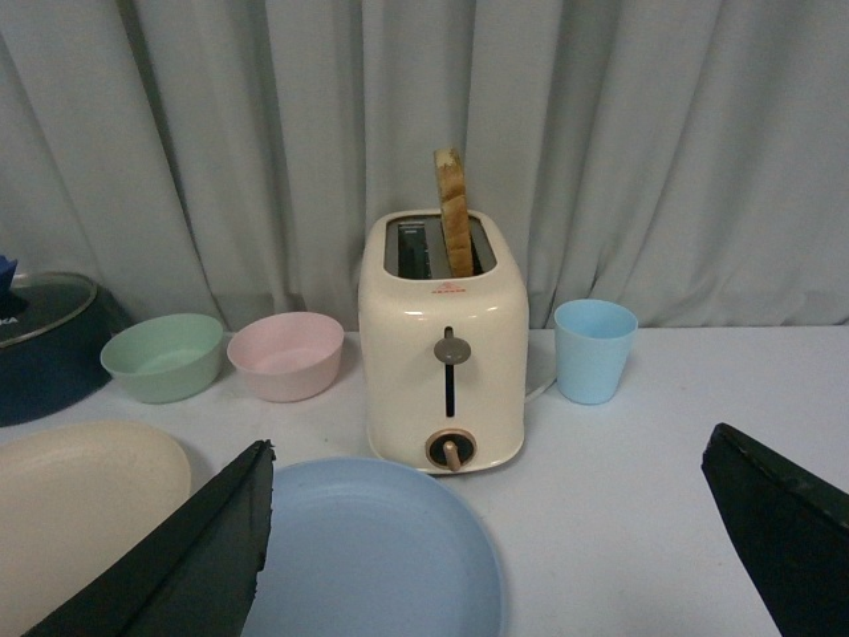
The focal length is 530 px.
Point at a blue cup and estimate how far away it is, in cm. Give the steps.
Position in the image: (597, 365)
Edges: (596, 300), (596, 404)
Size in the image = 404 − 300 = 104 px
Real size ≈ 10.1 cm
Depth = focal length × real size ÷ size in the image = 530 × 10.1 ÷ 104 = 51.5 cm
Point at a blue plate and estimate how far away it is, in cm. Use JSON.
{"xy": [378, 554], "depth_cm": 37.0}
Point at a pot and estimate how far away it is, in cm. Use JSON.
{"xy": [55, 321], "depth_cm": 50.1}
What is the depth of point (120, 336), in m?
0.56
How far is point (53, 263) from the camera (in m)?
0.58
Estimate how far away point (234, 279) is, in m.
0.59
